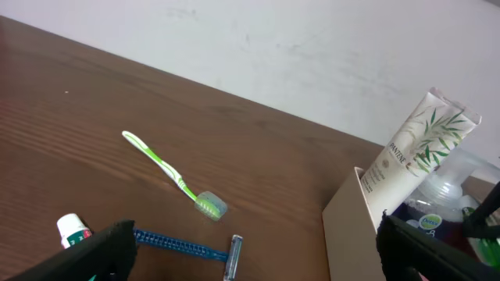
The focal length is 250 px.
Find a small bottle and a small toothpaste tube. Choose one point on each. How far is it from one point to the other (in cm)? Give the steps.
Small bottle: at (73, 230), depth ≈ 21.7 cm
Small toothpaste tube: at (440, 123), depth ≈ 23.2 cm
Difference in the image plane ≈ 34.1 cm
Depth difference = 23.2 - 21.7 = 1.5 cm
Distance = sqrt(difference in the image plane^2 + depth difference^2) = sqrt(34.1^2 + 1.5^2) = 34.1 cm
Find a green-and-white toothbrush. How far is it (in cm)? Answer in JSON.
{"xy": [208, 203], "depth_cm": 29.8}
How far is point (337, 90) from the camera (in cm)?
58.9
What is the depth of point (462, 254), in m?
0.065
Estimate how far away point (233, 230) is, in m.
0.292
